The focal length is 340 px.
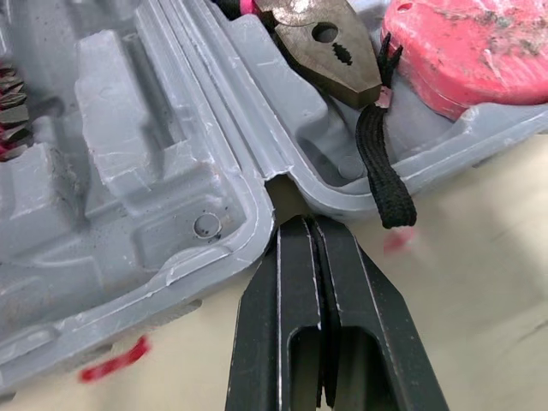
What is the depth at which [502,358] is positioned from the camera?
0.08m

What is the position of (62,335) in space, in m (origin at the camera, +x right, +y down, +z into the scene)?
(-0.047, 0.030, 0.074)

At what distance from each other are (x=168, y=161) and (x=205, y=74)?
0.03 meters

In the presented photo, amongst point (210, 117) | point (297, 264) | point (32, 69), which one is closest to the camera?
point (297, 264)

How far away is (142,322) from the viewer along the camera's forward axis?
75 millimetres

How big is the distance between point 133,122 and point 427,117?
3.61 inches

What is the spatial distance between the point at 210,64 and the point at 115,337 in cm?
8.2

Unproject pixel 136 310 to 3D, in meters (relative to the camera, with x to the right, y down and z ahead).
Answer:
(-0.031, 0.024, 0.075)

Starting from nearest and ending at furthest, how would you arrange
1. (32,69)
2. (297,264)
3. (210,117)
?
(297,264) → (210,117) → (32,69)

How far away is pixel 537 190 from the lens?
9.4 centimetres

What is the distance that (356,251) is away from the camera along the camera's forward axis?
0.259 feet

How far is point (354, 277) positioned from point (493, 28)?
0.298 ft

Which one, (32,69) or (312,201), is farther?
(32,69)

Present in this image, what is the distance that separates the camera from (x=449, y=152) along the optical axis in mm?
88

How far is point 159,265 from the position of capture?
0.10 m

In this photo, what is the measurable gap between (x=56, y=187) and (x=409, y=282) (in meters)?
0.10

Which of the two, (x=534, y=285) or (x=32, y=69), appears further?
(x=32, y=69)

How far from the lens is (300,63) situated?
0.347ft

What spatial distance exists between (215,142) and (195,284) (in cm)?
3.8

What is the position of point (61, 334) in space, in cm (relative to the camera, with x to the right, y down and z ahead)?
(-4.8, 2.9, 7.4)

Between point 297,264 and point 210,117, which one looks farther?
point 210,117

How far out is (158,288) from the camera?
0.249 ft

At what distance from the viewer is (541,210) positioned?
9.3cm
